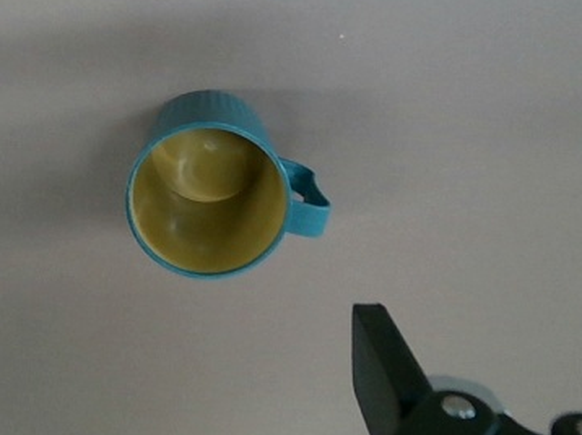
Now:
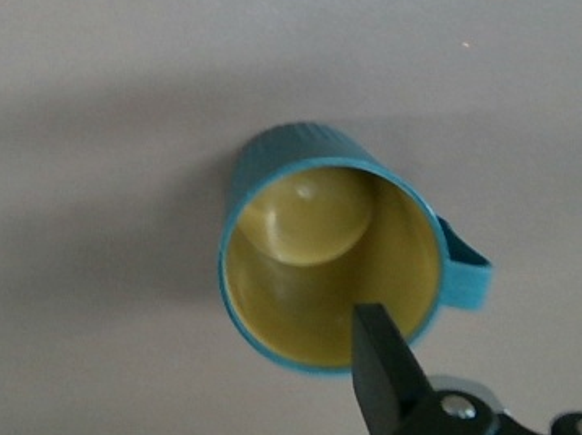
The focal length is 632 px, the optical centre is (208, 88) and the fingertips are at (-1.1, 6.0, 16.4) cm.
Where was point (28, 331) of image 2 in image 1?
out of view
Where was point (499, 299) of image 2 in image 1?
[353, 231]
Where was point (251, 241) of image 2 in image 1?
[164, 180]
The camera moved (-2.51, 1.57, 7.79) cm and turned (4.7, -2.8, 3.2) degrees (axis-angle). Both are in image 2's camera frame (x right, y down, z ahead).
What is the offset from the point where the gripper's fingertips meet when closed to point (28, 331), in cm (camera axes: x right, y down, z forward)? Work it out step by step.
Same point in image 1: out of view, so can't triangulate
Depth ≈ 32.8 cm
Right of the camera ≈ -9.4 cm
Down from the camera ≈ 12.8 cm
From the fingertips = (right, down, depth) - fingertips = (-9.4, 12.8, 32.8) - (-1.1, 6.0, 16.4) = (-8.3, 6.8, 16.4) cm
Between the fingers? no
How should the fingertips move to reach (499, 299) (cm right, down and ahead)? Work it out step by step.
Same point in image 1: (353, 231)
Lens distortion: small
Without the rotation = (353, 231) rotated by (-4.7, 2.8, -3.2) degrees = (399, 279)
Disparity in x = 399 - 499 = -100 px
Pixels from centre = 399 - 208 = 191 px
Depth = (focal length * move right - pixels from centre * move ahead) / disparity = (632 * (-2.51) - 191 * 7.79) / (-100) = (-1586.32 - 1487.89) / (-100) = -3074.21 / (-100) = 30.7 cm
Right of the camera ≈ 14.4 cm
Down from the camera ≈ 10.4 cm
From the fingertips = (right, down, depth) - fingertips = (14.4, 10.4, 30.7) - (-1.1, 6.0, 16.4) = (15.5, 4.4, 14.3) cm
Between the fingers? no
